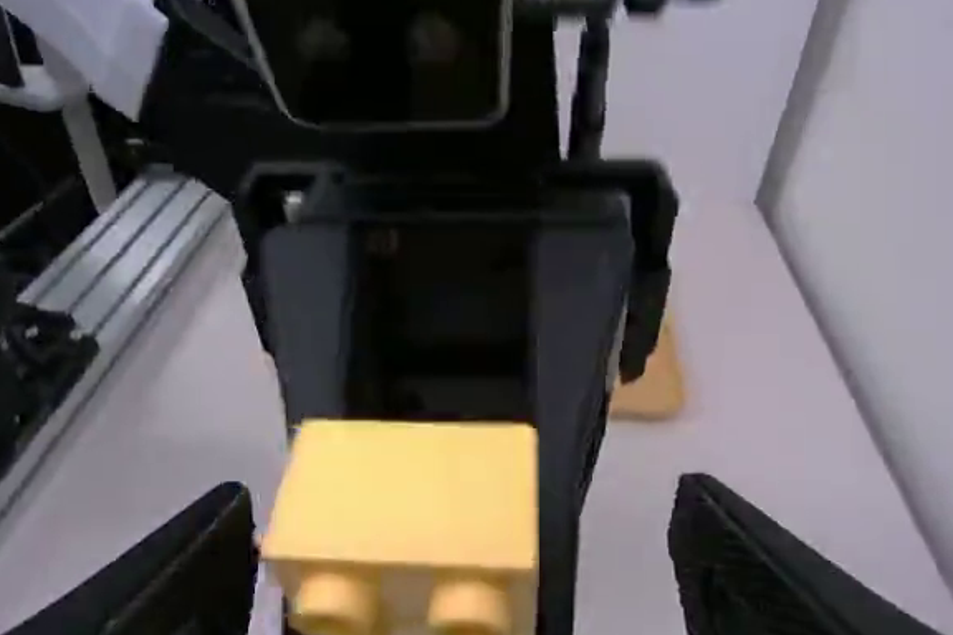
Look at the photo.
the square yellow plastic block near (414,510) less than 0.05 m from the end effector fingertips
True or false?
true
